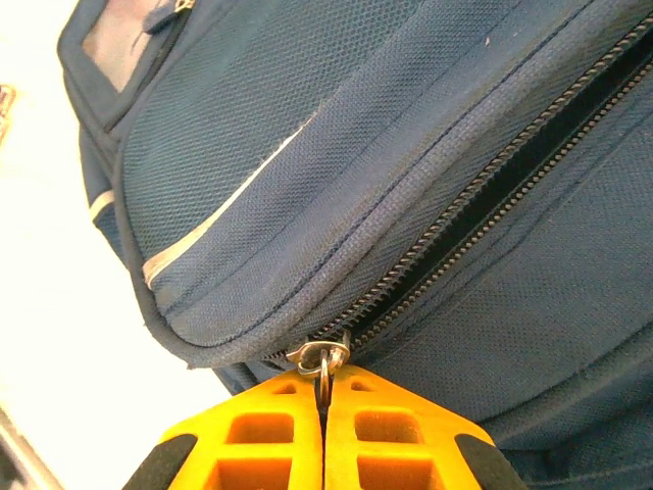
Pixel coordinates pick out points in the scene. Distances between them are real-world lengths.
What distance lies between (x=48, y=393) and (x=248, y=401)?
357mm

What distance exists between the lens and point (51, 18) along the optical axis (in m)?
0.463

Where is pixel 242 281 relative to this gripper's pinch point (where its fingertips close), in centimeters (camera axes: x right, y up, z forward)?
(-2.1, 2.4, 0.7)

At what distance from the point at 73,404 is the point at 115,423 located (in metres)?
0.053

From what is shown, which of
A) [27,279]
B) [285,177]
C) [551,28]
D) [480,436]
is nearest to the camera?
[480,436]

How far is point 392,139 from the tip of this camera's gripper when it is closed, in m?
0.061

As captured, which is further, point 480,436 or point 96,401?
point 96,401

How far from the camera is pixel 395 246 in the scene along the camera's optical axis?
0.284 ft

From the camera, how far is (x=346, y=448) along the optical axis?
0.197 feet

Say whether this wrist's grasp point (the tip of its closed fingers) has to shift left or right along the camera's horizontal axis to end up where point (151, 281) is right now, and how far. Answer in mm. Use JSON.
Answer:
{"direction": "left", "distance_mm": 51}

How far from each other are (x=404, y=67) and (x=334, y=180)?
34mm

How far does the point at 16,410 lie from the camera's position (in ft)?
1.155

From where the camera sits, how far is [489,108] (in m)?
0.084

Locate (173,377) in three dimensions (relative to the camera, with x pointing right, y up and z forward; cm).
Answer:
(-10.5, -9.4, 28.0)

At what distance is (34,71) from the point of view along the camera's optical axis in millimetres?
460

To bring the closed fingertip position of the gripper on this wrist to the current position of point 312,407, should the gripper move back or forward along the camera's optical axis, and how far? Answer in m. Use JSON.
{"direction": "back", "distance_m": 0.022}

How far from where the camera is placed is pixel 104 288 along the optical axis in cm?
33.1

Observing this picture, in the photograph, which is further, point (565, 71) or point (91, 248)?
point (91, 248)

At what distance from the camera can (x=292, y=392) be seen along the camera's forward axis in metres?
0.081

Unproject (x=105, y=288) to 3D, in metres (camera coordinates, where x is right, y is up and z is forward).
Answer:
(-0.180, -0.038, 0.330)

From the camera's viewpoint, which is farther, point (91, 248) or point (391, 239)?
point (91, 248)

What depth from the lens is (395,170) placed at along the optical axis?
88 mm

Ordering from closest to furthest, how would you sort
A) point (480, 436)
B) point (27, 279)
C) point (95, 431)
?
point (480, 436) < point (95, 431) < point (27, 279)

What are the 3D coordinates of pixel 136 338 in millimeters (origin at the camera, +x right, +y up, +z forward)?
(-143, -73, 303)

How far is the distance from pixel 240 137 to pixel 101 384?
0.901 feet

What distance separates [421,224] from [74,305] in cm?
35.4

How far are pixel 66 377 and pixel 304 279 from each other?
338 mm
